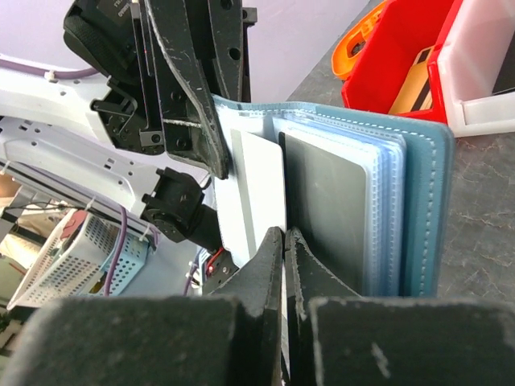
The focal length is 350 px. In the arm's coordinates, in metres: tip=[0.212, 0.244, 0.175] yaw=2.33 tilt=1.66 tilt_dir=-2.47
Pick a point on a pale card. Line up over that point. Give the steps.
Pale card: at (261, 181)
Where the gripper would land: (284, 233)
Error right in the image ≈ 0.005 m, after correcting for the viewing angle (in raw pixels, the point is left of the landing spot)
Error up in the image ≈ 0.014 m
Image right, in the arm's axes = (cos(yaw), sin(yaw)) = (cos(2.33), sin(2.33)) = (-0.688, 0.725)
Image up, in the arm's axes = (-sin(yaw), cos(yaw)) = (-0.725, -0.688)
Move = error right × image right + error up × image up = 0.005 × (-0.688, 0.725) + 0.014 × (-0.725, -0.688) = (-0.014, -0.006) m
Target = tip + move = (0.212, 0.244) + (-0.014, -0.006) = (0.198, 0.238) m
Length of the move = √((-0.014)² + (-0.006)²) = 0.015 m
Lined up already (within 0.02 m)? 0.015 < 0.02, so yes
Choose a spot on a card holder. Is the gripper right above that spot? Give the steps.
Card holder: at (430, 193)
Where the gripper would land: (284, 233)
Error right in the image ≈ 0.065 m
Error up in the image ≈ -0.032 m, after correcting for the viewing angle (in raw pixels, the point is above the landing spot)
Image right, in the arm's axes = (cos(yaw), sin(yaw)) = (cos(2.33), sin(2.33)) = (-0.688, 0.725)
Image up, in the arm's axes = (-sin(yaw), cos(yaw)) = (-0.725, -0.688)
Move = error right × image right + error up × image up = 0.065 × (-0.688, 0.725) + (-0.032) × (-0.725, -0.688) = (-0.022, 0.069) m
Target = tip + move = (0.212, 0.244) + (-0.022, 0.069) = (0.190, 0.313) m
Length of the move = √((-0.022)² + 0.069²) = 0.072 m
Lined up (within 0.02 m)? 0.072 ≥ 0.02, so no
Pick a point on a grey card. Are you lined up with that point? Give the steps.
Grey card: at (323, 208)
Where the gripper would land: (284, 233)
Error right in the image ≈ 0.030 m
Error up in the image ≈ -0.013 m, after correcting for the viewing angle (in raw pixels, the point is above the landing spot)
Image right, in the arm's axes = (cos(yaw), sin(yaw)) = (cos(2.33), sin(2.33)) = (-0.688, 0.725)
Image up, in the arm's axes = (-sin(yaw), cos(yaw)) = (-0.725, -0.688)
Move = error right × image right + error up × image up = 0.030 × (-0.688, 0.725) + (-0.013) × (-0.725, -0.688) = (-0.011, 0.031) m
Target = tip + move = (0.212, 0.244) + (-0.011, 0.031) = (0.201, 0.275) m
Length of the move = √((-0.011)² + 0.031²) = 0.033 m
Lined up (within 0.02 m)? 0.033 ≥ 0.02, so no
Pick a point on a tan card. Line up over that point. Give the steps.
Tan card: at (414, 80)
Where the gripper would land: (284, 233)
Error right in the image ≈ 0.059 m
Error up in the image ≈ 0.297 m
Image right, in the arm's axes = (cos(yaw), sin(yaw)) = (cos(2.33), sin(2.33)) = (-0.688, 0.725)
Image up, in the arm's axes = (-sin(yaw), cos(yaw)) = (-0.725, -0.688)
Move = error right × image right + error up × image up = 0.059 × (-0.688, 0.725) + 0.297 × (-0.725, -0.688) = (-0.256, -0.162) m
Target = tip + move = (0.212, 0.244) + (-0.256, -0.162) = (-0.044, 0.082) m
Length of the move = √((-0.256)² + (-0.162)²) = 0.303 m
Lined up already (within 0.02 m)? 0.303 ≥ 0.02, so no
